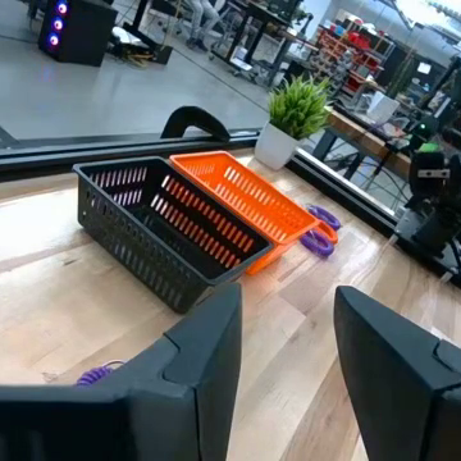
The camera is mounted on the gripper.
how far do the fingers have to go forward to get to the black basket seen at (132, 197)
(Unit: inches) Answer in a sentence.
The approach-axis offset between the TCP and the black basket seen at (132, 197) is 12 inches.
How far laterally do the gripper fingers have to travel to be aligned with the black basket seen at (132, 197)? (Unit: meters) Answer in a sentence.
Compared with the fingertips, the black basket seen at (132, 197) sits off to the side by 0.14 meters to the left.
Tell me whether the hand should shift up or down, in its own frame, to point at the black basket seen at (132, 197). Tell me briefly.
It's down in the gripper's frame.
